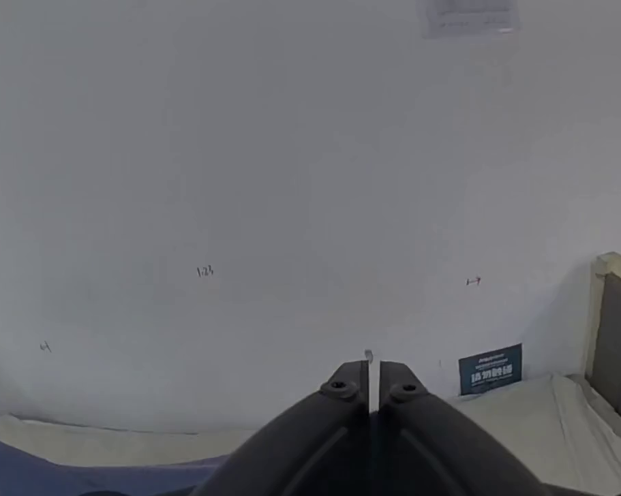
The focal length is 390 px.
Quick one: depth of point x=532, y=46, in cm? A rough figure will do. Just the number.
68
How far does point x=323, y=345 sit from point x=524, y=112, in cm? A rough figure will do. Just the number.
72
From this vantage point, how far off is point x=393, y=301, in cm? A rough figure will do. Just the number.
89
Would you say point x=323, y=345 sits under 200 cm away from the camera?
Yes
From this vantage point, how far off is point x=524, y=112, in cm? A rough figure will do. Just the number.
73
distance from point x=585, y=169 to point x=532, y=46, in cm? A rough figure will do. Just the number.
32
